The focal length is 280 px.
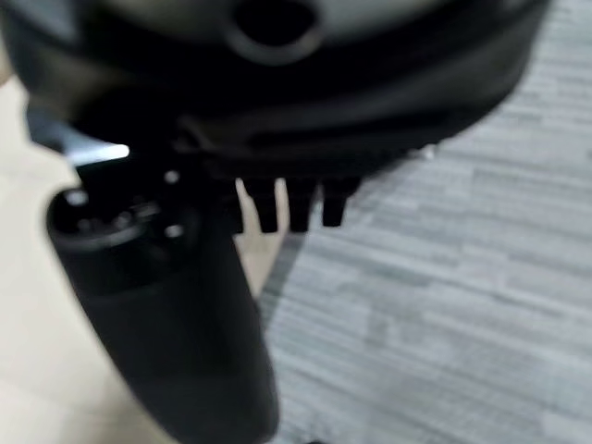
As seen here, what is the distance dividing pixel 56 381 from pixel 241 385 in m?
0.290

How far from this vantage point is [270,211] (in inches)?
5.15

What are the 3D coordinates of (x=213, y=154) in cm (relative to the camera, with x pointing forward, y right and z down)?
(6.3, -1.8, -1.8)

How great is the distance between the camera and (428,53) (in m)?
0.045

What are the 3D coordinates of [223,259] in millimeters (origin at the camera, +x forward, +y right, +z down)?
(74, -19, 8)

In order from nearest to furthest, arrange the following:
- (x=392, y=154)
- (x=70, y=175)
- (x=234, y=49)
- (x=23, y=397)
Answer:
1. (x=234, y=49)
2. (x=392, y=154)
3. (x=23, y=397)
4. (x=70, y=175)

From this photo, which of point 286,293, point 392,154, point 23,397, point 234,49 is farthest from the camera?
point 286,293

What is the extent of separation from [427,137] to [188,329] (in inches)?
2.85

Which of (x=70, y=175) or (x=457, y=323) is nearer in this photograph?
(x=70, y=175)

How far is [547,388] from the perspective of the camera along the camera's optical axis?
0.499 metres

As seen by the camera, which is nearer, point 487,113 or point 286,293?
point 487,113

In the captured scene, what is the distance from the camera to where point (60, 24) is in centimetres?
3.9

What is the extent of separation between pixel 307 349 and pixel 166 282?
61.8 centimetres

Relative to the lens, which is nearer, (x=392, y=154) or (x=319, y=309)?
(x=392, y=154)

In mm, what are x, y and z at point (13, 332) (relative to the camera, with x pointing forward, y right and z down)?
(277, -283, 102)

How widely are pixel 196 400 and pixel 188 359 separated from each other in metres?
0.017

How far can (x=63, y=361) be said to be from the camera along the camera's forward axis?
267 mm

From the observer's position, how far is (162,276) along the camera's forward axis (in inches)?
2.43

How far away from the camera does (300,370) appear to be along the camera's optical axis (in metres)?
0.604

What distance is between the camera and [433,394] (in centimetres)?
53.1

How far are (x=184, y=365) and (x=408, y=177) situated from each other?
815mm

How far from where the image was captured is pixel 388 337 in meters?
0.600
